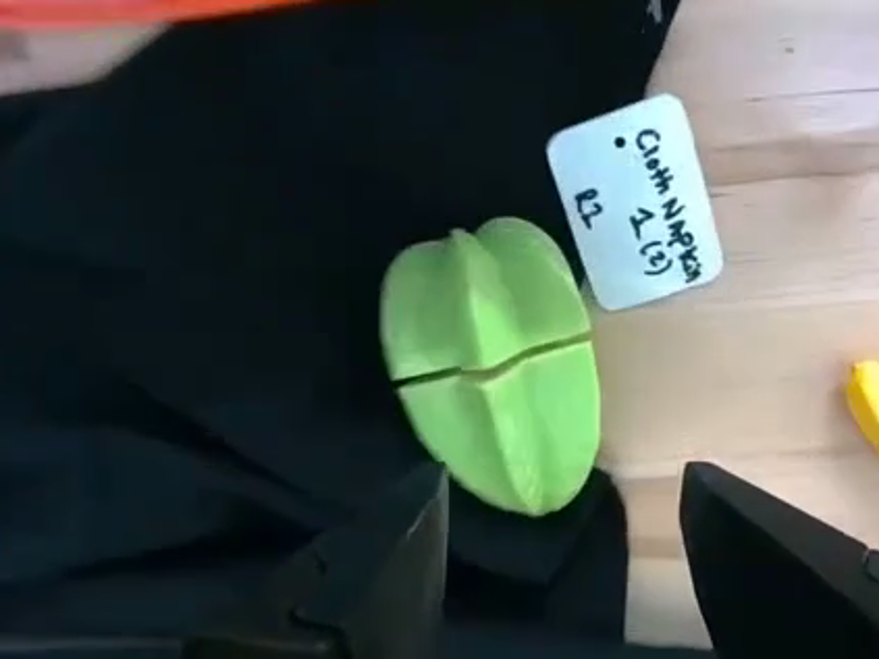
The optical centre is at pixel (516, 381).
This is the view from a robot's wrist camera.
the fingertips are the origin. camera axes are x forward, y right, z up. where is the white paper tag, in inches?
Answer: (2.6, 0.8, 2.6)
